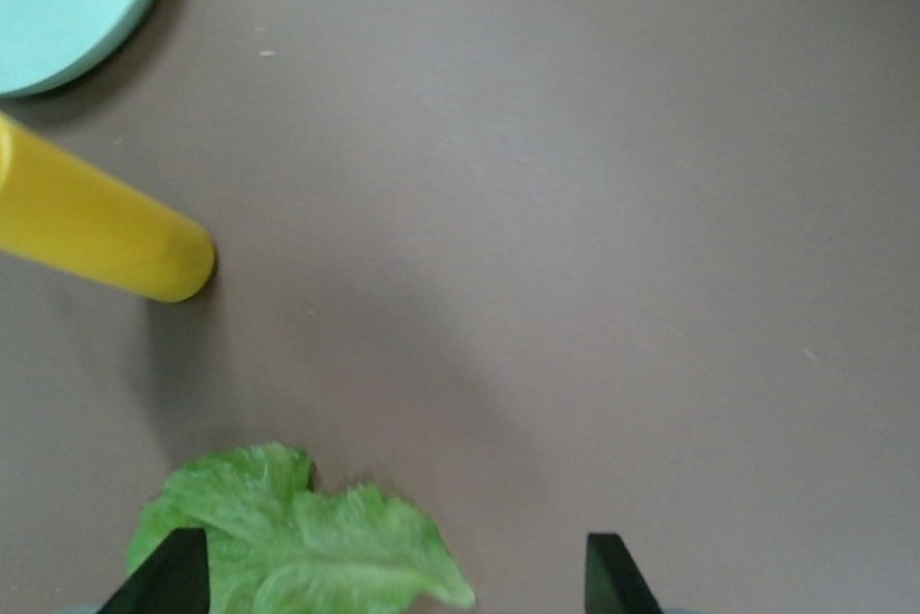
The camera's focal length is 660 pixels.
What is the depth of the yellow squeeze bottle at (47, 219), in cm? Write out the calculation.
Real size: about 4.7 cm
Edge pixels: (34, 262), (69, 152)
Size in pixels = sqrt((69 - 34)^2 + (262 - 152)^2) = 115 px
Depth = focal length * real size / size in pixels = 660 * 4.7 / 115 = 27.0 cm
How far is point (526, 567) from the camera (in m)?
0.28
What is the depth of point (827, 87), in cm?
29.9
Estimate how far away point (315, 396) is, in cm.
32.7
